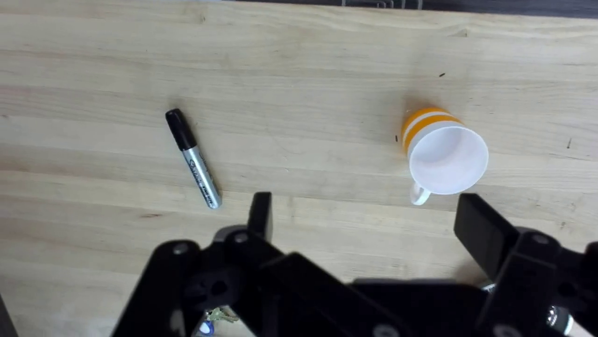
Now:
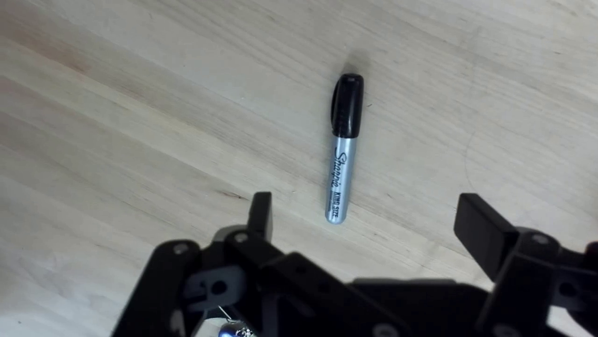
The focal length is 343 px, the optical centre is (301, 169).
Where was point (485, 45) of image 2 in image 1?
[236, 63]
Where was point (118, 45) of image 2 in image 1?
[40, 146]
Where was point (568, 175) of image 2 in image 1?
[335, 119]
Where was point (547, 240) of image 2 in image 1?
on the gripper
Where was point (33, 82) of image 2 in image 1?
[2, 188]
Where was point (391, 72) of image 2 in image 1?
[197, 99]
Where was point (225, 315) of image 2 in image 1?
hidden
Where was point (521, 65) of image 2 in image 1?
[263, 65]
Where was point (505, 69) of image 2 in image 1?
[256, 71]
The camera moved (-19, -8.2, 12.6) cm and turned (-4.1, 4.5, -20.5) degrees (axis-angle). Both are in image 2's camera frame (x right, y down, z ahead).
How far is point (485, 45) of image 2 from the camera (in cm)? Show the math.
Same point in image 1: (236, 63)
Lens distortion: small
Corrected for the turn = (236, 63) rotated by (4.1, -4.5, 20.5) degrees = (254, 12)
Parallax in x = 254 − 485 = -231 px
Pixels from centre = 254 − 301 = -47 px
Depth = (focal length × move right − pixels from centre × move ahead) ÷ parallax = (343 × (-19) − (-47) × 12.6) ÷ (-231) = (-6517 − (-592.2)) ÷ (-231) = -5924.8 ÷ (-231) = 25.6 cm
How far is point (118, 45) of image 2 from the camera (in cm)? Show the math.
Same point in image 1: (40, 146)
Lens distortion: small
Corrected for the turn = (40, 146) rotated by (4.1, -4.5, 20.5) degrees = (22, 16)
Parallax in x = 22 − 118 = -96 px
Pixels from centre = 22 − 301 = -279 px
Depth = (focal length × move right − pixels from centre × move ahead) ÷ parallax = (343 × (-19) − (-279) × 12.6) ÷ (-96) = (-6517 − (-3515.4)) ÷ (-96) = -3001.6 ÷ (-96) = 31.3 cm
